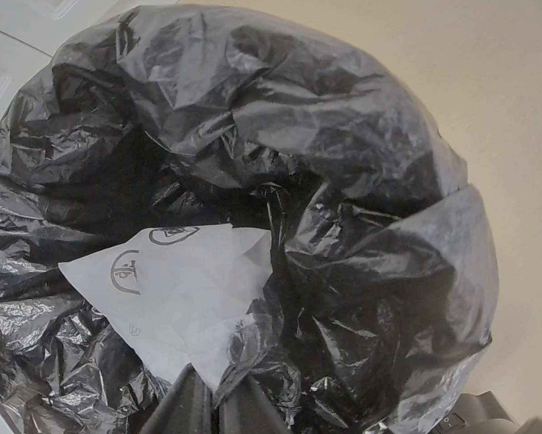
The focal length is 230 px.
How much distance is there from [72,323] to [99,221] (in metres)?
0.064

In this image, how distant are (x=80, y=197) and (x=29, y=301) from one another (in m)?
0.068

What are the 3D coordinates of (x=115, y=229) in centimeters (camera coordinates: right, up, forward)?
(-9.1, -0.6, 11.6)

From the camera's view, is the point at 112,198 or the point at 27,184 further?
the point at 112,198

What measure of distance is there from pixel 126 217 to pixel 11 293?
84mm

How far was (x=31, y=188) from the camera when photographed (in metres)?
0.072

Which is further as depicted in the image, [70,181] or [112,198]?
[112,198]

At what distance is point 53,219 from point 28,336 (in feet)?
0.234

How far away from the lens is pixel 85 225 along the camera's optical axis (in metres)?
0.100

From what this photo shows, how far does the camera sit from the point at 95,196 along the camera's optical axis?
0.336ft

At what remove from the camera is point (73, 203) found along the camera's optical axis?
0.091 meters

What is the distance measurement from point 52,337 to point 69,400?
40mm

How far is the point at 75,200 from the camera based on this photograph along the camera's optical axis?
0.092m

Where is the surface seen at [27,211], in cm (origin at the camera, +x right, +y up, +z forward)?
(-11.2, 0.6, 7.1)

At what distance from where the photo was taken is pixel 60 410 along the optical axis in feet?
0.221

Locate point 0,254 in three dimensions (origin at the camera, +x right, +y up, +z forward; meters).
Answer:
(-0.133, -0.015, 0.064)

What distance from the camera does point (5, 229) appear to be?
66 mm

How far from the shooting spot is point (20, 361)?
0.066 metres

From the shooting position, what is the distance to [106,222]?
11.1 cm
